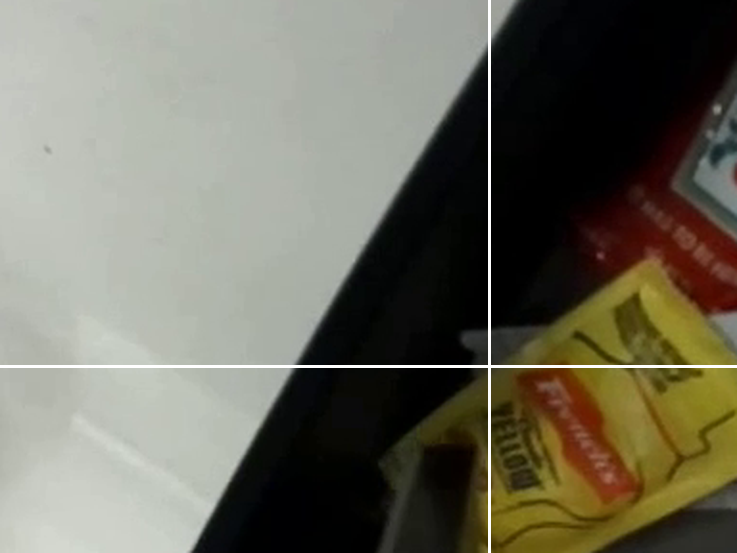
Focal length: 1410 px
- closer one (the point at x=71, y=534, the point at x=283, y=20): the point at x=283, y=20
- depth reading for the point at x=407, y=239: 18.3 centimetres
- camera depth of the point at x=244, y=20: 24.1 centimetres
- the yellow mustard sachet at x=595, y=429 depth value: 22.4 centimetres
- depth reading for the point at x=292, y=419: 20.2 centimetres
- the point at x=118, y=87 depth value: 25.6 centimetres
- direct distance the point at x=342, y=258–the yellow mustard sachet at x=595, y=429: 5.6 centimetres
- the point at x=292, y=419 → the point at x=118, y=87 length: 8.2 centimetres
